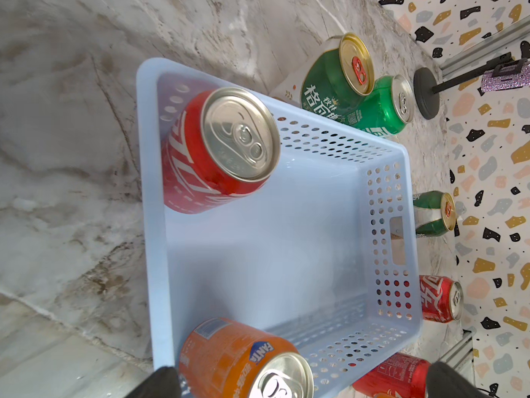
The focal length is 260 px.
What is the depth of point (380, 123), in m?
0.306
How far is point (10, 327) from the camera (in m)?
0.166
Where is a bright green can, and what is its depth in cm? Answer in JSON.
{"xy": [381, 116], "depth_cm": 30.1}
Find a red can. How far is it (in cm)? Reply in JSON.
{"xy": [442, 293], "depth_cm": 37.0}
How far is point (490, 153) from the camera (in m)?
0.706
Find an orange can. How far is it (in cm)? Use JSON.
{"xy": [247, 373], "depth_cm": 15.8}
